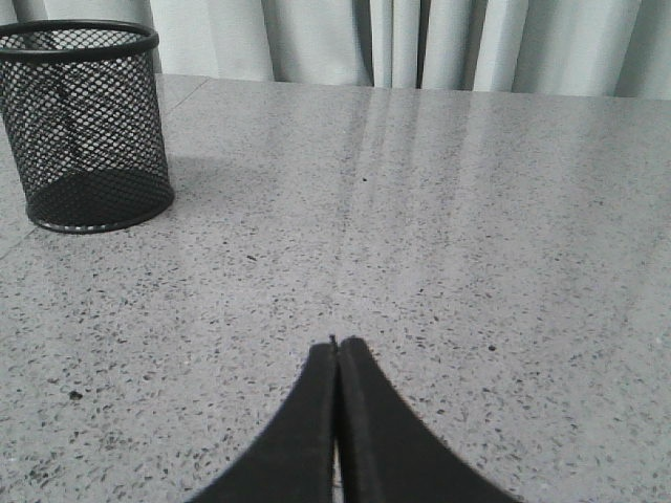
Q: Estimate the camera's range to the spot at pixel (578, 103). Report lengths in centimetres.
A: 53.2 cm
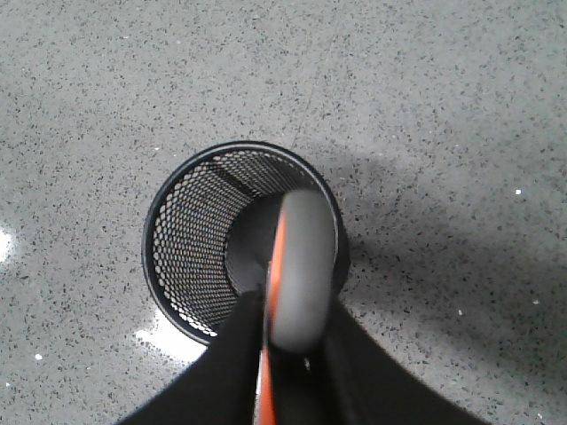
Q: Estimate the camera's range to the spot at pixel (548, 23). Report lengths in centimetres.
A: 26.7 cm
